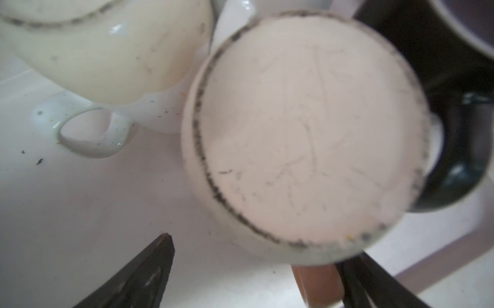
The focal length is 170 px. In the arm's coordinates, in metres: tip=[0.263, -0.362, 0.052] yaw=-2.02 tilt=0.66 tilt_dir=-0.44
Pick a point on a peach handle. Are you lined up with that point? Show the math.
Peach handle: pixel (315, 285)
Spot straight below the gripper: (248, 227)
Offset right in the image ≈ 0.030 m
Offset up in the image ≈ -0.011 m
Image right, in the arm's axes = (cos(yaw), sin(yaw)) = (cos(-2.02), sin(-2.02)) = (-0.434, -0.901)
Image up, in the arm's axes = (-sin(yaw), cos(yaw)) = (0.901, -0.434)
Move = offset right × image right + offset up × image up = 0.030 × (-0.434, -0.901) + (-0.011) × (0.901, -0.434) = (-0.023, -0.022) m
New position = tip + move = (0.263, -0.362) + (-0.023, -0.022) = (0.240, -0.384) m
Distance to move = √((-0.023)² + (-0.022)²) = 0.032 m
Lined up (within 0.02 m)? 0.032 ≥ 0.02, so no
